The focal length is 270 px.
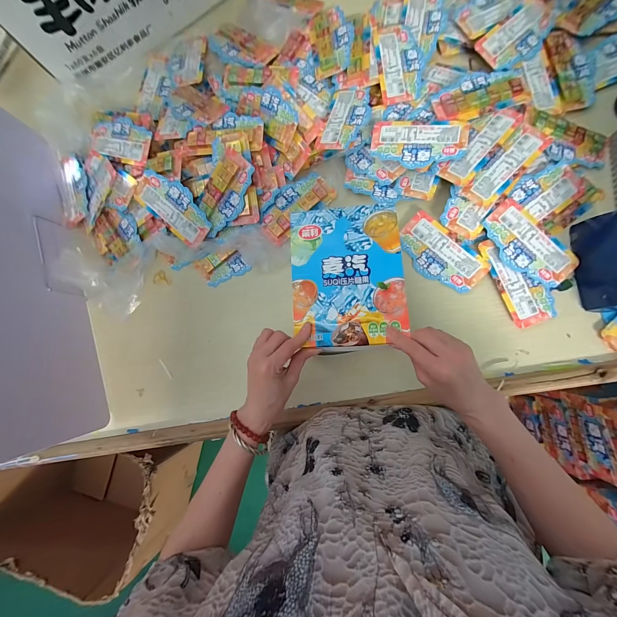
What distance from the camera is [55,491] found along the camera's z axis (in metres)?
1.02

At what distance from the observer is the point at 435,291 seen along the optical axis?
0.45 m

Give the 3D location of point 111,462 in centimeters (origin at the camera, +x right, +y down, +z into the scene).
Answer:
(-79.1, 62.1, 109.5)

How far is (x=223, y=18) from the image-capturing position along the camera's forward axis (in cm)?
54.6

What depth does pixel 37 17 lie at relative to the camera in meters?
0.43

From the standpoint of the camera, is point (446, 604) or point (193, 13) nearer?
point (446, 604)

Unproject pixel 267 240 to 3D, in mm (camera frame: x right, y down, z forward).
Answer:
(-72, -118, 472)

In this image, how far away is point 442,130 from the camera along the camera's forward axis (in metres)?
0.43

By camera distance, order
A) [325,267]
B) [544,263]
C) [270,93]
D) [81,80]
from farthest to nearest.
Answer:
[81,80]
[270,93]
[544,263]
[325,267]

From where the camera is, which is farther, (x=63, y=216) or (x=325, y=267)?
(x=63, y=216)

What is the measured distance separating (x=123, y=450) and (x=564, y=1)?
1.08m

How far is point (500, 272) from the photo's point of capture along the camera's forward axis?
42.9cm

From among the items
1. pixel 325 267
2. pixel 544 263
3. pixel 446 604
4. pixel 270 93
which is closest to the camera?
pixel 446 604

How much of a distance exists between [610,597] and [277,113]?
693mm

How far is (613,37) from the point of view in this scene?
451 millimetres

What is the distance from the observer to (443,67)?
468 mm

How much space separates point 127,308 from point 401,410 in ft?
1.61

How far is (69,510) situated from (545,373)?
1582 mm

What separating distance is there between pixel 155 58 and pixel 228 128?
271 mm

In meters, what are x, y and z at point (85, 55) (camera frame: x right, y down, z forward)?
(-0.410, -0.466, 0.502)

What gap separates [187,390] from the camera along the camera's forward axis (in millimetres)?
476

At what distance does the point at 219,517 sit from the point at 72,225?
570 mm

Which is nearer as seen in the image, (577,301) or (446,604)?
(446,604)
